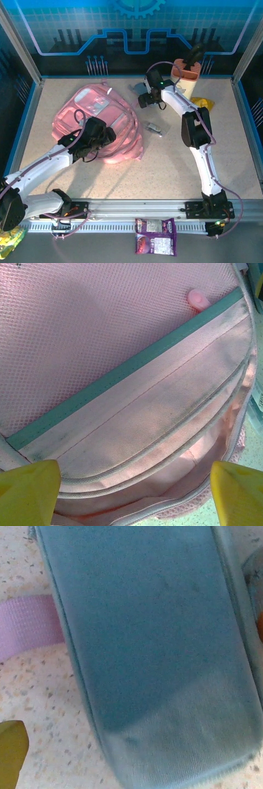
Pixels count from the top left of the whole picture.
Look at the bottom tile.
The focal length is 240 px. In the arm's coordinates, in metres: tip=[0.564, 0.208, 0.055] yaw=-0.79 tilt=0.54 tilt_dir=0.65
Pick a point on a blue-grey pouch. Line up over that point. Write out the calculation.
Blue-grey pouch: at (149, 615)
Going straight down, the gripper lands at: (146, 729)
Error right in the picture ≈ 0.001 m
Error up in the picture ≈ 0.045 m
Picture right, in the arm's axes = (cos(yaw), sin(yaw)) = (cos(-0.79), sin(-0.79)) = (0.704, -0.710)
Picture up, in the arm's axes = (-sin(yaw), cos(yaw)) = (0.710, 0.704)
Move = error right * picture right + error up * picture up = 0.001 * (0.704, -0.710) + 0.045 * (0.710, 0.704) = (0.033, 0.031) m
Target = tip + move = (0.564, 0.208) + (0.033, 0.031) = (0.597, 0.239) m
Length of the move = sqrt(0.033^2 + 0.031^2) = 0.045 m
Already lined up (within 0.02 m)? 0.045 >= 0.02, so no
